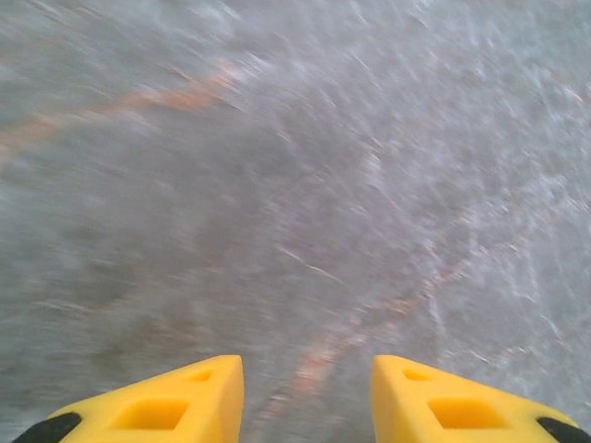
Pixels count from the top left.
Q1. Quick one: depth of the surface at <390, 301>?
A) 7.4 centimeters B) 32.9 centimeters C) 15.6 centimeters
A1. C

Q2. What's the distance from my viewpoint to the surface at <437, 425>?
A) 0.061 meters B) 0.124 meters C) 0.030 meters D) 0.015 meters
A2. A

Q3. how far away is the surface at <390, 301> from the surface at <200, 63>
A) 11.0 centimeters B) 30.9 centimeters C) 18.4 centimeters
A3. A

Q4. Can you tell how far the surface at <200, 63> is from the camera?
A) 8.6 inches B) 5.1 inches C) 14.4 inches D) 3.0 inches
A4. B

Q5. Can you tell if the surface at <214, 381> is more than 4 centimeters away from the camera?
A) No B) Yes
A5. B

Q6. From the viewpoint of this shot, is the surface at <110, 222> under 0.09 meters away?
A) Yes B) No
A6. B

